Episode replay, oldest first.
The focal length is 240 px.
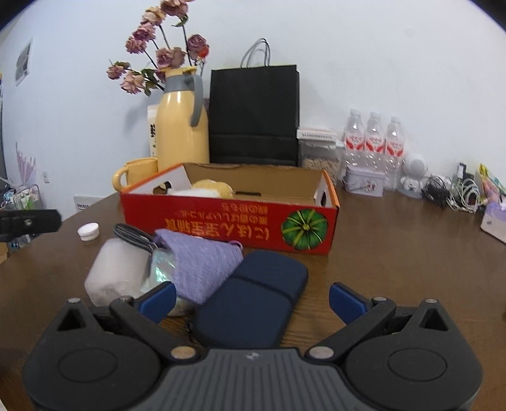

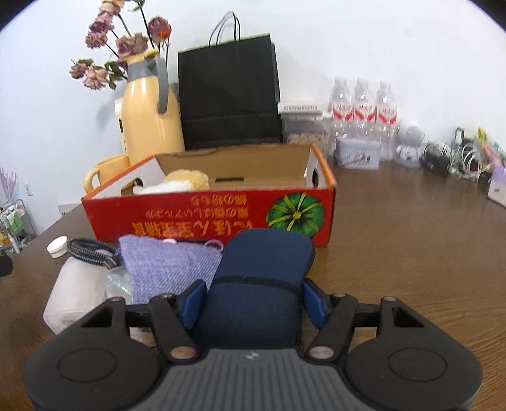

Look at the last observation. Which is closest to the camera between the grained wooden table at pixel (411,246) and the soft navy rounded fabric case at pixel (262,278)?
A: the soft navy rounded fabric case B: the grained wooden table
A
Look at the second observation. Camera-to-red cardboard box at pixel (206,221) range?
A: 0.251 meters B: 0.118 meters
A
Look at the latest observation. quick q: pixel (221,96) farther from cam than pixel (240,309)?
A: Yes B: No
A
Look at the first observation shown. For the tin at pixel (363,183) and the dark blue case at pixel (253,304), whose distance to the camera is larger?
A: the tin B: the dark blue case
A
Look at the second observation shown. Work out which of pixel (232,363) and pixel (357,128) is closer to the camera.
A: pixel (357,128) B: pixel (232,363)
B
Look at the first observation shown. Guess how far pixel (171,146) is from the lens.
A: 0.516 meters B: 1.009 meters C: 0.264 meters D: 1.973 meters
A
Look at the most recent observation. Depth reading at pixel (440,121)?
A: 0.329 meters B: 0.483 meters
B
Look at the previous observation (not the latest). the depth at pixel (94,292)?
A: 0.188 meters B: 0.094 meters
A
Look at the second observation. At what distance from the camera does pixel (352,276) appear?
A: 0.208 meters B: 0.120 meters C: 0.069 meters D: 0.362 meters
A
